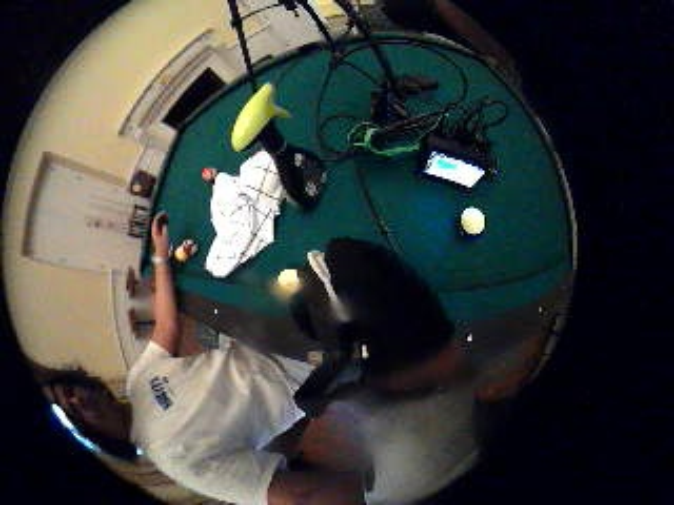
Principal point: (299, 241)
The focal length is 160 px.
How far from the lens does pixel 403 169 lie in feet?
0.99

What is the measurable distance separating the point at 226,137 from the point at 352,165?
1.909ft

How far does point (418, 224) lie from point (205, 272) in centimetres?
61.6

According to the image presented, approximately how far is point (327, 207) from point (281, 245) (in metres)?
0.14

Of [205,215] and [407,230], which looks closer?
[407,230]

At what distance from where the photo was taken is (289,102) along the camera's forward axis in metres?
0.47

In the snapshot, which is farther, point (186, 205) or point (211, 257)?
point (186, 205)

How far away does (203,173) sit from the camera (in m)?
0.54

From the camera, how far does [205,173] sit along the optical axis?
53.5cm

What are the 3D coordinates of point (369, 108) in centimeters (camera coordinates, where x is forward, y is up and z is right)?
(34.0, 36.6, 19.3)

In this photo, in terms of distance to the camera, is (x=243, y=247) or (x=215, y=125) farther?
(x=215, y=125)

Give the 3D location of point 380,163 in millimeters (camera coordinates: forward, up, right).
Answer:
(326, 181, 186)

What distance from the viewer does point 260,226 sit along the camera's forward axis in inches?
15.51

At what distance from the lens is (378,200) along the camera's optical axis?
321 mm

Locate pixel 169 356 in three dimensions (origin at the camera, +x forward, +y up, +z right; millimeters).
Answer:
(386, -401, -448)

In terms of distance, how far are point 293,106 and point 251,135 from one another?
43.6cm

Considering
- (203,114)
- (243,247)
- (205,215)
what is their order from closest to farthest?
(243,247), (205,215), (203,114)

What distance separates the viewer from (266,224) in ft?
1.29

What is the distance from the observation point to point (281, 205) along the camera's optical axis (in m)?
0.41

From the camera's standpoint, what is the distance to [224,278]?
463 millimetres

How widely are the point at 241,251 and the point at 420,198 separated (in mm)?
426

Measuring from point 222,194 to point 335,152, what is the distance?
1.211ft

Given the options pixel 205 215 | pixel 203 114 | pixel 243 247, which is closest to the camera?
pixel 243 247
